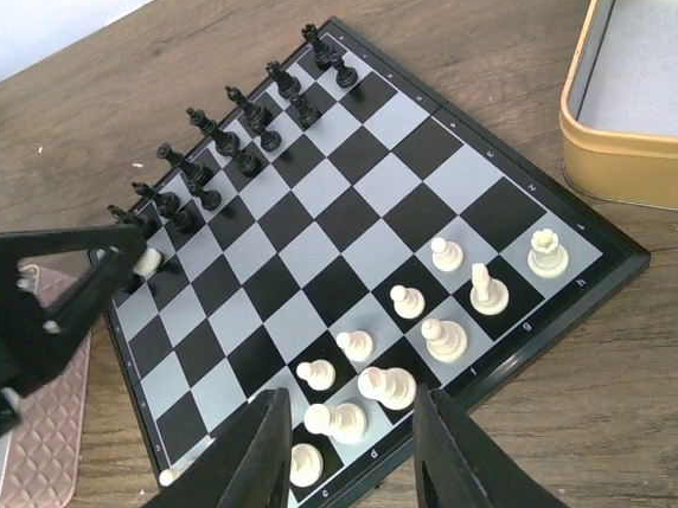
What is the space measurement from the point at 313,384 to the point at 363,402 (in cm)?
2.8

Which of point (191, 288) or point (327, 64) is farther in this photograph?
point (327, 64)

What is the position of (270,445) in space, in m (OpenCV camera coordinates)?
(-0.012, 0.033, 0.079)

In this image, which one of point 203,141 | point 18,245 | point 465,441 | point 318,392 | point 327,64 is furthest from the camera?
point 203,141

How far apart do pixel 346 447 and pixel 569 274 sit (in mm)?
136

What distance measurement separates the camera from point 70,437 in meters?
0.33

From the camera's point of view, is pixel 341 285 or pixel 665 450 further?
pixel 341 285

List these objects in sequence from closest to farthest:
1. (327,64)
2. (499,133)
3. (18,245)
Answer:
(18,245) < (499,133) < (327,64)

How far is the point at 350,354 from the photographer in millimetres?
239

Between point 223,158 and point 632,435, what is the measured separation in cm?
30.3

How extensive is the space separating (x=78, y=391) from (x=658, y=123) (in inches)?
16.10

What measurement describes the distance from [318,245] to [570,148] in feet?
0.48

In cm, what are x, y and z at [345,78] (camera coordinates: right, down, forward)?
(0.5, -12.0, 31.6)

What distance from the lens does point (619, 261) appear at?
0.21 m

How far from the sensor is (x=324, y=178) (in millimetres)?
300

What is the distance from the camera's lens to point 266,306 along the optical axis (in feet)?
0.93

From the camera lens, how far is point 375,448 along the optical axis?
0.22 m

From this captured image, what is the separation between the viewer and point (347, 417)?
22.4 centimetres

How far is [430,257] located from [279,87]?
18.0 centimetres

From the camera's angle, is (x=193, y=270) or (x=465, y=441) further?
(x=193, y=270)

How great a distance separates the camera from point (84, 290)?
22.0 centimetres

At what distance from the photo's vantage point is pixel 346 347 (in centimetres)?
23.0

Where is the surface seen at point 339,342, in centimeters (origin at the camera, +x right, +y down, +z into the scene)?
(0.0, 4.7, 24.4)
